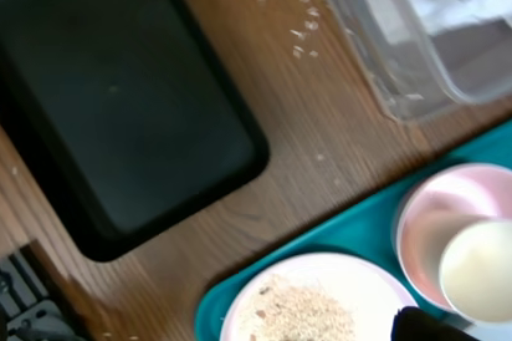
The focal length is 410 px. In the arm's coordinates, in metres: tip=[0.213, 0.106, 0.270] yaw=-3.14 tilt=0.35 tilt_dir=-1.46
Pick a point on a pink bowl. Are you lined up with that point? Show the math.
Pink bowl: at (474, 192)
Going straight down, the gripper lands at: (211, 185)
Error right in the image ≈ 0.212 m
Error up in the image ≈ 0.003 m
Image right, in the arm's axes = (cos(yaw), sin(yaw)) = (cos(-3.14), sin(-3.14)) = (-1.000, -0.002)
Image up, in the arm's axes = (-sin(yaw), cos(yaw)) = (0.002, -1.000)
Move = error right * image right + error up * image up = 0.212 * (-1.000, -0.002) + 0.003 * (0.002, -1.000) = (-0.212, -0.003) m
New position = tip + move = (0.213, 0.106) + (-0.212, -0.003) = (0.001, 0.103) m
Distance to move = sqrt((-0.212)^2 + (-0.003)^2) = 0.212 m
Lined up (within 0.02 m)? 0.212 >= 0.02, so no
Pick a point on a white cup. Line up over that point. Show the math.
White cup: at (498, 266)
Going straight down, the gripper lands at: (211, 185)
Error right in the image ≈ 0.211 m
Error up in the image ≈ -0.046 m
Image right, in the arm's axes = (cos(yaw), sin(yaw)) = (cos(-3.14), sin(-3.14)) = (-1.000, -0.002)
Image up, in the arm's axes = (-sin(yaw), cos(yaw)) = (0.002, -1.000)
Move = error right * image right + error up * image up = 0.211 * (-1.000, -0.002) + (-0.046) * (0.002, -1.000) = (-0.211, 0.046) m
New position = tip + move = (0.213, 0.106) + (-0.211, 0.046) = (0.002, 0.152) m
Distance to move = sqrt((-0.211)^2 + 0.046^2) = 0.216 m
Lined up before the move (within 0.02 m)? 0.216 >= 0.02, so no
